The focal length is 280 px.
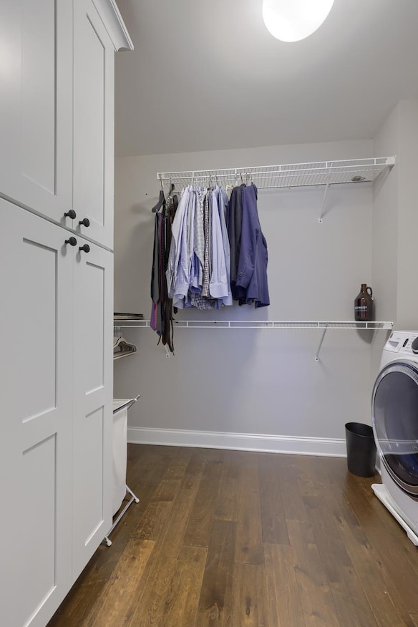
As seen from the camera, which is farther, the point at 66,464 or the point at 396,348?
the point at 396,348

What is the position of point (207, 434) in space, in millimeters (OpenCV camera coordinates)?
(-13, 1000, 2235)

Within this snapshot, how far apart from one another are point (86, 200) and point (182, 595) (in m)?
1.50

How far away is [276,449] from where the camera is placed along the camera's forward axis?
2.14 meters

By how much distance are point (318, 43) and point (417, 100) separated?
0.84 m

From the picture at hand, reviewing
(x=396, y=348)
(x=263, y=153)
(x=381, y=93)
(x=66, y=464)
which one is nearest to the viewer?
(x=66, y=464)

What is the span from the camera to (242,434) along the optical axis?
2191 millimetres

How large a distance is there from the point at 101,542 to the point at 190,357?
132 cm

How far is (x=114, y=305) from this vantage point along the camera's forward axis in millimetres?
2429

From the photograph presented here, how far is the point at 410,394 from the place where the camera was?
1.25 m

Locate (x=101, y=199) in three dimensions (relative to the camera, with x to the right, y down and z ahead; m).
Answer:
(-0.44, -0.47, 1.17)

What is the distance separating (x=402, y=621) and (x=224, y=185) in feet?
8.47

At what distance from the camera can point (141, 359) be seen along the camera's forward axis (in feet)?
7.74

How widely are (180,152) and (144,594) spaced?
2.73 metres

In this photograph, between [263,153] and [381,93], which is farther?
[263,153]

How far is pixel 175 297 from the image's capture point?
1817 mm

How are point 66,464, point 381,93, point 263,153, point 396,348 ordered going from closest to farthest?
1. point 66,464
2. point 396,348
3. point 381,93
4. point 263,153

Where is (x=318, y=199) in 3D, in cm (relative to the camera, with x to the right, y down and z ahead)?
(84, -87, 216)

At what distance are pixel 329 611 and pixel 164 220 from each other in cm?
212

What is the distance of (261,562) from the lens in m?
1.14

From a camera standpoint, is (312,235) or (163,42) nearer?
(163,42)

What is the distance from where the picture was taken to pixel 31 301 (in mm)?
752

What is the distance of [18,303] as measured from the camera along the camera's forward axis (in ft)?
2.31
